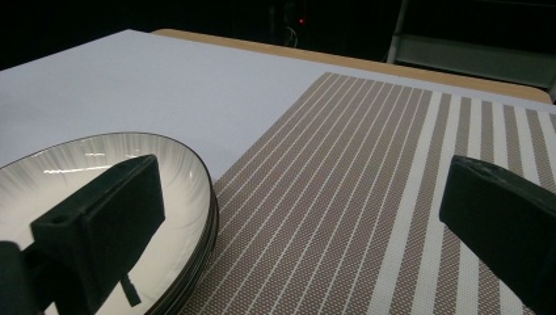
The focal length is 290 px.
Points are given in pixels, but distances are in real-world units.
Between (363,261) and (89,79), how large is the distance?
46.7 centimetres

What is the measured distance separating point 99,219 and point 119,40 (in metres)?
0.648

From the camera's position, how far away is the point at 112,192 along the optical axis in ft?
0.220

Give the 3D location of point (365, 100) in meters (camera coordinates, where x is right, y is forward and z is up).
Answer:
(0.111, 0.362, 0.072)

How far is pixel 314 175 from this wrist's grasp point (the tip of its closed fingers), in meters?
0.150

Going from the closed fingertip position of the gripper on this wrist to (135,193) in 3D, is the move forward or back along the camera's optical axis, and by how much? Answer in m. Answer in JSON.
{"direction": "back", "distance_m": 0.037}

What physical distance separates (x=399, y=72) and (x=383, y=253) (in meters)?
0.354

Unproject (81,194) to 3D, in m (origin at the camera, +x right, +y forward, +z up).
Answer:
(-0.045, 0.065, -0.009)

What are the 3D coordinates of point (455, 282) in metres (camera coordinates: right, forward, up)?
(0.112, 0.178, -0.079)

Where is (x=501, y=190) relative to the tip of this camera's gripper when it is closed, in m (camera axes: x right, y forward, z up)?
(0.046, -0.044, -0.002)

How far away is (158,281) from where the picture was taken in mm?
180

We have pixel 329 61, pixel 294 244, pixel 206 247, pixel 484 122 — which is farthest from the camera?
pixel 329 61

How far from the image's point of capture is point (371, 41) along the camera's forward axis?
1.637 metres

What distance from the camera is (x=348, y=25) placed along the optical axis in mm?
1585

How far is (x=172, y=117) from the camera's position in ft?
1.134

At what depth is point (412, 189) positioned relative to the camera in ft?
0.789

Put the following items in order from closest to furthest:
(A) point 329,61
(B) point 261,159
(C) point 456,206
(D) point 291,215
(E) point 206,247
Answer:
(C) point 456,206
(E) point 206,247
(D) point 291,215
(B) point 261,159
(A) point 329,61

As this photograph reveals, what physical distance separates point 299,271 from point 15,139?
1.131 feet

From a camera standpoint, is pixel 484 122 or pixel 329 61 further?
pixel 329 61

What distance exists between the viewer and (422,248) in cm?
19.7

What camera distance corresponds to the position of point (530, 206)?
0.204 ft

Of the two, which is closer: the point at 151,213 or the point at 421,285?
the point at 151,213

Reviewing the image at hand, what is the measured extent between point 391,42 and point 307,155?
1545 mm

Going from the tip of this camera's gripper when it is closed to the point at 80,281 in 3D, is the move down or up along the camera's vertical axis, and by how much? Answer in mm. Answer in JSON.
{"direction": "down", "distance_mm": 18}

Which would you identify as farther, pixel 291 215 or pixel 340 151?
pixel 340 151

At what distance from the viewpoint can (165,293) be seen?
0.448 ft

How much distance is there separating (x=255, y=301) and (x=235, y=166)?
5.11 inches
